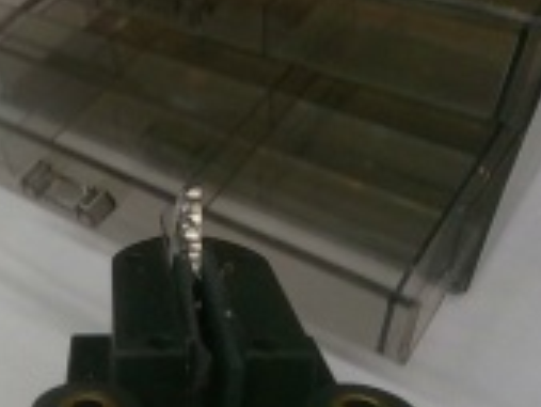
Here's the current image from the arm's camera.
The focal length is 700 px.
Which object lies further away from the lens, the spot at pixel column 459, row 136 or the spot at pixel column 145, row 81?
The spot at pixel column 145, row 81

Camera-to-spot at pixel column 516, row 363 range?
Roughly 240mm

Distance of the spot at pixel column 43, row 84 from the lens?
Roughly 300mm

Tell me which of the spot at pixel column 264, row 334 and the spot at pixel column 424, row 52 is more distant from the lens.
The spot at pixel column 424, row 52

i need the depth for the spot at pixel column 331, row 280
Roughly 187mm

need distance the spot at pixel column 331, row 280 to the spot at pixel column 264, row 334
Roughly 106mm

